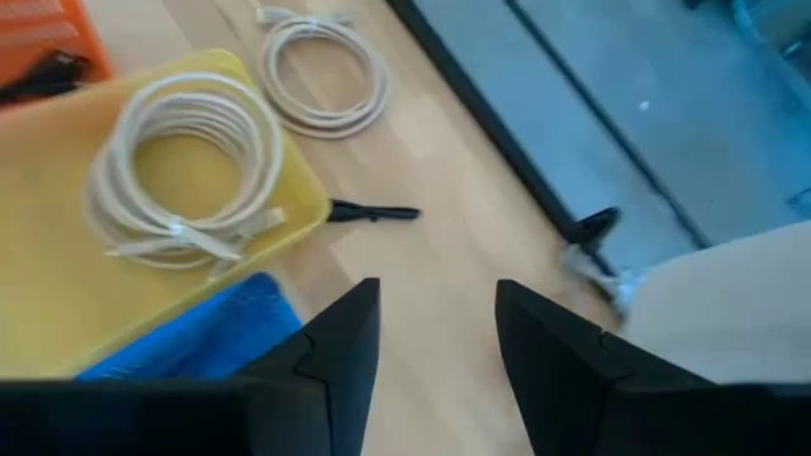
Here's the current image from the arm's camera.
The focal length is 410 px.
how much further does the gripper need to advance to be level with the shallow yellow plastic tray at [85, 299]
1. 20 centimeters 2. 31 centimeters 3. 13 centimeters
1. 20 centimeters
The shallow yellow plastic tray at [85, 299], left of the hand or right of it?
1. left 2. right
1. left
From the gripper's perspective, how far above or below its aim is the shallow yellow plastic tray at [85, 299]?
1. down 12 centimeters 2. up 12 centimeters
1. down 12 centimeters
